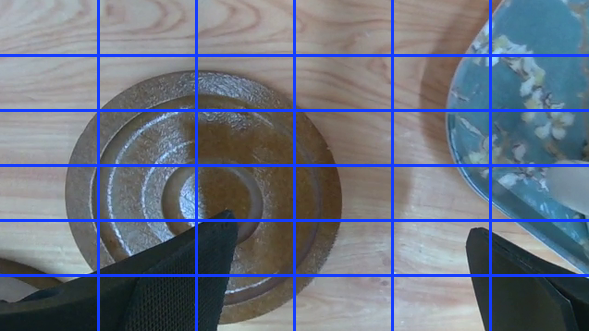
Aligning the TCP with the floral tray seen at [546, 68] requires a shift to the right.
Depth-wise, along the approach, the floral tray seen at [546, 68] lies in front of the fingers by 0.08m.
